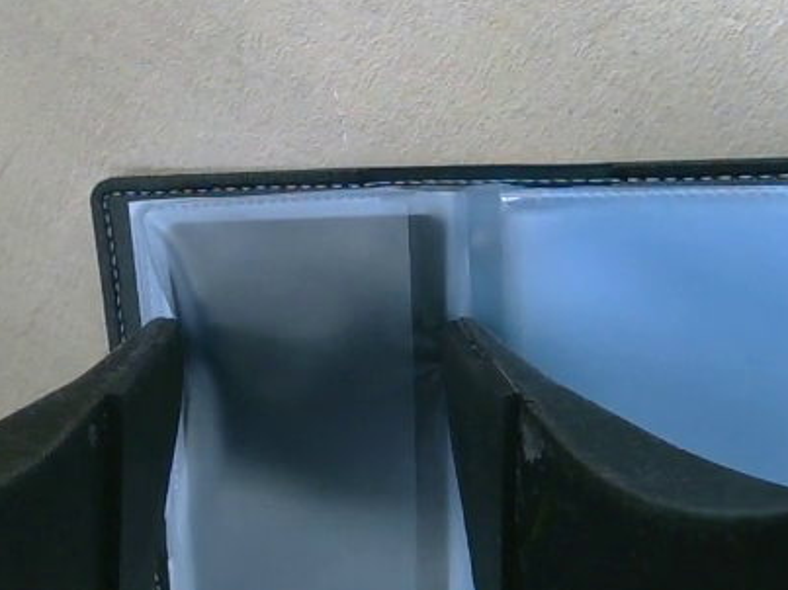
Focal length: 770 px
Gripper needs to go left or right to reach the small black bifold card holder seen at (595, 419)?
Right.

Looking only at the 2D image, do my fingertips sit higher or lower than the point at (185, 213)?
Lower.

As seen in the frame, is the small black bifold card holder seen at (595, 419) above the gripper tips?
No.

